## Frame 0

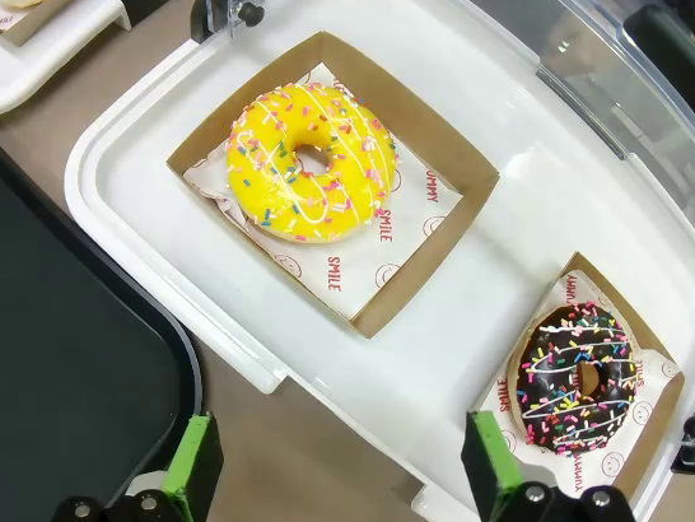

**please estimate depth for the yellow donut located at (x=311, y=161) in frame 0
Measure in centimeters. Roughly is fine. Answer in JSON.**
{"estimate_cm": 26}

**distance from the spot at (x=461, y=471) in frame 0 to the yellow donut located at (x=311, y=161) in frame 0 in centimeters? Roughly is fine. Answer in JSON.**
{"estimate_cm": 20}

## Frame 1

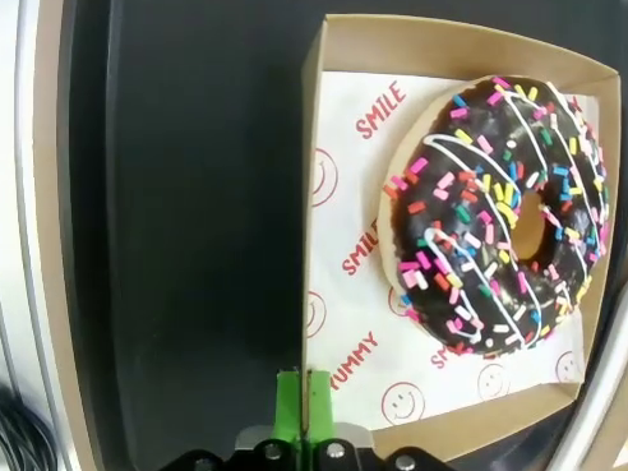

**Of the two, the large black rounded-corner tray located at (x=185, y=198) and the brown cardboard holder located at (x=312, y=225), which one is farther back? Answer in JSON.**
{"estimate": "large black rounded-corner tray"}

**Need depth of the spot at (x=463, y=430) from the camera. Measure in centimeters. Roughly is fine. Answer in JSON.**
{"estimate_cm": 16}

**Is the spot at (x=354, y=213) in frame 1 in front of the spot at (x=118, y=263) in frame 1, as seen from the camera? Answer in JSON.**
{"estimate": true}

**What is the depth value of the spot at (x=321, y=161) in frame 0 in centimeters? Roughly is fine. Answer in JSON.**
{"estimate_cm": 26}

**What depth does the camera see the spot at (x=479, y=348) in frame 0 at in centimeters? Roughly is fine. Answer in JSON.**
{"estimate_cm": 27}

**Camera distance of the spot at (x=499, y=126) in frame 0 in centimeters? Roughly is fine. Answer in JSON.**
{"estimate_cm": 31}

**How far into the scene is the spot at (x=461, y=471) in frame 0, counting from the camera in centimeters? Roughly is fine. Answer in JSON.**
{"estimate_cm": 24}

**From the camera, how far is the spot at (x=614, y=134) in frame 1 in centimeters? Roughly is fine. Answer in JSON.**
{"estimate_cm": 14}

